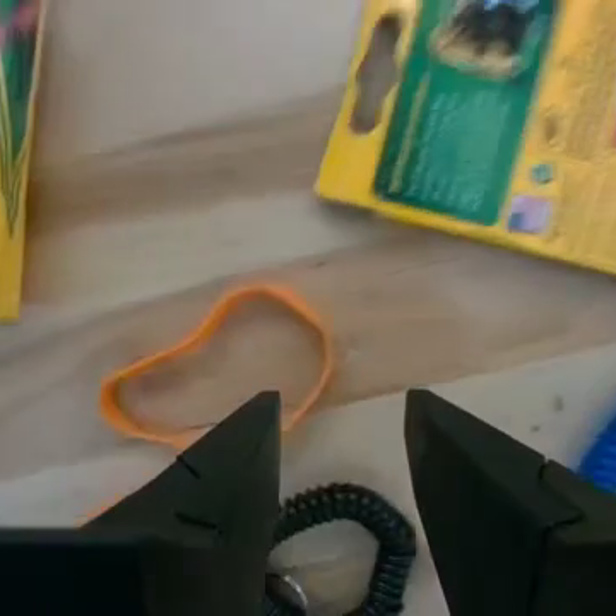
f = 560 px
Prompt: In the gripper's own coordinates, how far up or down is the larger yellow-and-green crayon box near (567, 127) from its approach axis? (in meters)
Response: The gripper should go 0.05m up.

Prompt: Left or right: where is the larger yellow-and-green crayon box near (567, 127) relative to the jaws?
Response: Right.

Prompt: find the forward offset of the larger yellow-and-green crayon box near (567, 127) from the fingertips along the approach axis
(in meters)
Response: Around 0.04m to go.

